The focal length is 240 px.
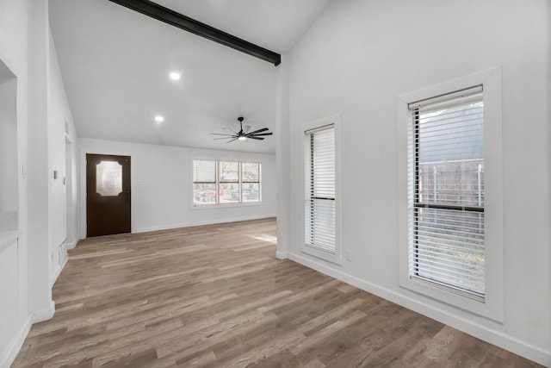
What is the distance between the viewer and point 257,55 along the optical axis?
12.2 ft

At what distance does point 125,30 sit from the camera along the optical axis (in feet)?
10.4

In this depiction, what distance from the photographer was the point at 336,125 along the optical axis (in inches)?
119

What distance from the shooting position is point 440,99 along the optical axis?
82.5 inches

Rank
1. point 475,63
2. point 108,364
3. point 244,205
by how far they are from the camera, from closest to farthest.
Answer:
point 108,364 < point 475,63 < point 244,205

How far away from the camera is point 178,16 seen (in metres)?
3.02

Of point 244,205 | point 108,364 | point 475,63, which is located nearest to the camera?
point 108,364

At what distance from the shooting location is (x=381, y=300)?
8.14 ft

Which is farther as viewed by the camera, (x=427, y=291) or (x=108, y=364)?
(x=427, y=291)

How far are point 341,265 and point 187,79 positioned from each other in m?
3.83

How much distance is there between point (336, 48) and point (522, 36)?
1.79 meters

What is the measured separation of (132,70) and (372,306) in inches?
181

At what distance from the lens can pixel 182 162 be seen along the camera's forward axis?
6844 mm

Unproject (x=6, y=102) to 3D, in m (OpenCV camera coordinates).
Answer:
(-2.01, -0.61, 1.82)

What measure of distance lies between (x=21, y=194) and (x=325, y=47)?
11.5 ft

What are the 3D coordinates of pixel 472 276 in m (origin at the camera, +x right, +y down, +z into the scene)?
(1.58, 0.74, 1.95)

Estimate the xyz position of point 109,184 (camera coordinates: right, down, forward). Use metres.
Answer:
(-3.99, 0.00, 5.85)

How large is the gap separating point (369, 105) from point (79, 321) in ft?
11.3

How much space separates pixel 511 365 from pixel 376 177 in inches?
65.9

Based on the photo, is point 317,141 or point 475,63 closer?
point 475,63

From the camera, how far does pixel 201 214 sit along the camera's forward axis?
7.12m

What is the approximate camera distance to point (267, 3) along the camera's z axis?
300cm
